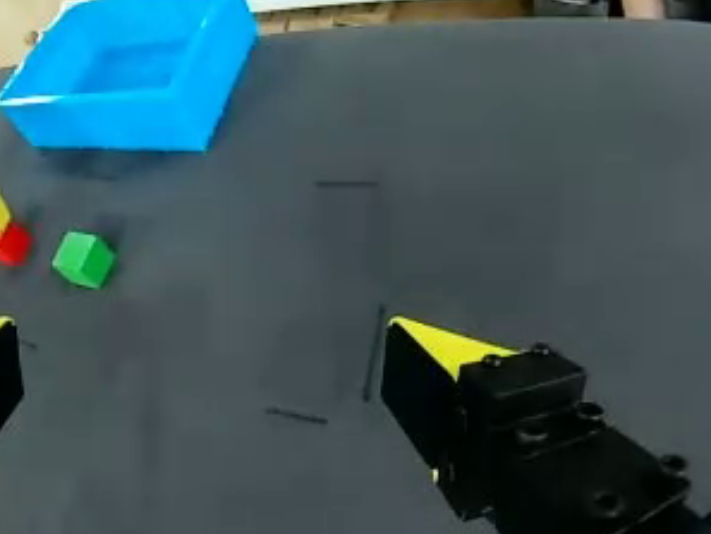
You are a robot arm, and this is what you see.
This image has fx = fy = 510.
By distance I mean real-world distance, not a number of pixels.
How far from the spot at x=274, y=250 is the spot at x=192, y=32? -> 11.1 inches
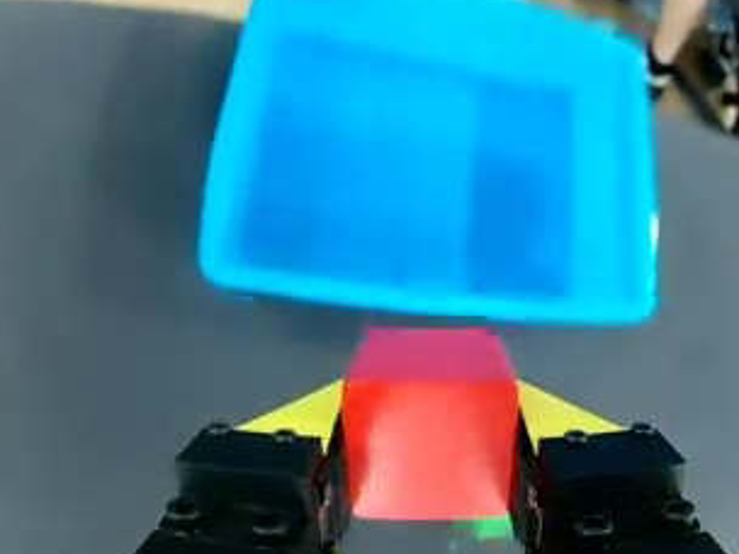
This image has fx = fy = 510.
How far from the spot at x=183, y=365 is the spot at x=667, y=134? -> 15.0 inches
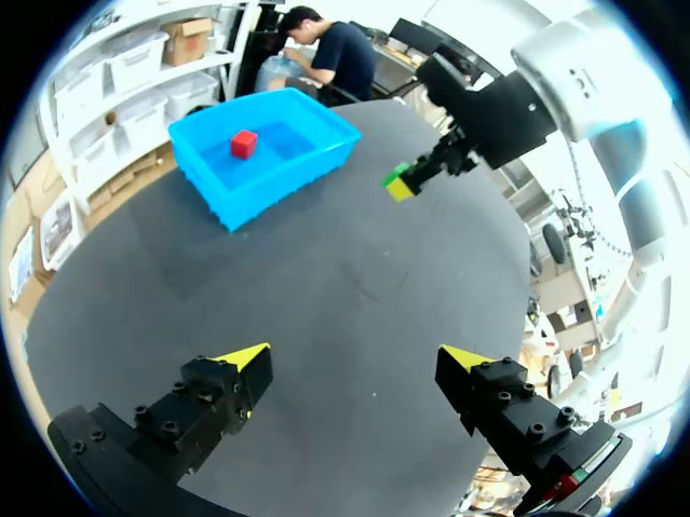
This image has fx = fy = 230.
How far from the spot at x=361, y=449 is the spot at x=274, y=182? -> 12.3 inches
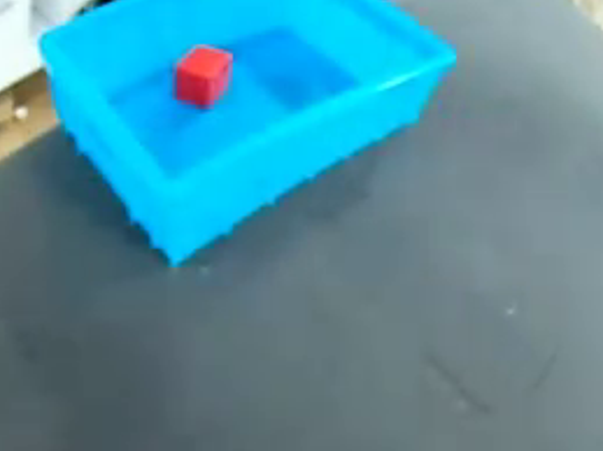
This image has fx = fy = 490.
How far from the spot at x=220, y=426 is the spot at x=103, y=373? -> 2.6 inches
